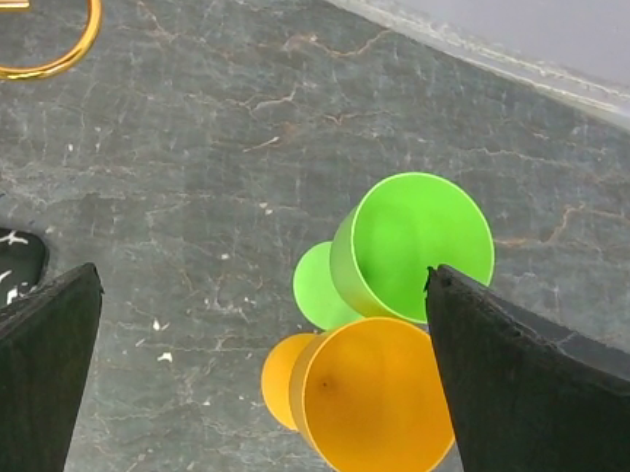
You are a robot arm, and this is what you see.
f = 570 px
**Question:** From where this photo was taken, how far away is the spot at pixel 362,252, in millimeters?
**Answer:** 415 mm

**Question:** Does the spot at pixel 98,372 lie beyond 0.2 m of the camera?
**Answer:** yes

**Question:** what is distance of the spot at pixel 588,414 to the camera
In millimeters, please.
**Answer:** 80 mm

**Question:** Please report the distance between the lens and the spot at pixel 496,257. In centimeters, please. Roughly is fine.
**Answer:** 51 cm

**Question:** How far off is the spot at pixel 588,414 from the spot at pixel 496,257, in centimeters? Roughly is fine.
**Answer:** 45 cm

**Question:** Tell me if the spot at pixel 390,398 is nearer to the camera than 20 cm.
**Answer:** no

